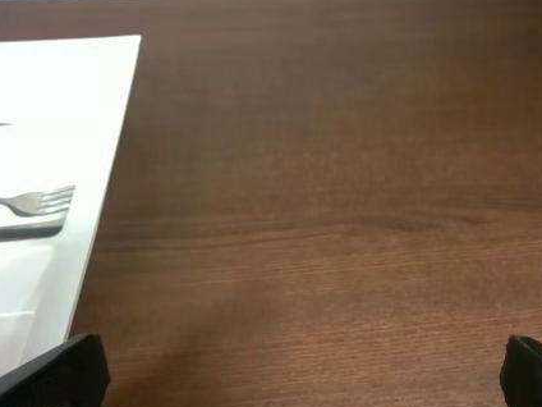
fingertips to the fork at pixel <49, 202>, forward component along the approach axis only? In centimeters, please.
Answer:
around 19.5 centimeters
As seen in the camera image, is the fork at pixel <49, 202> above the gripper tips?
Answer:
yes
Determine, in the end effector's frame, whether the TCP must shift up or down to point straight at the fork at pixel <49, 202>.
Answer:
down
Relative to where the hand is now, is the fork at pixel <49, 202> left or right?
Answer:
left
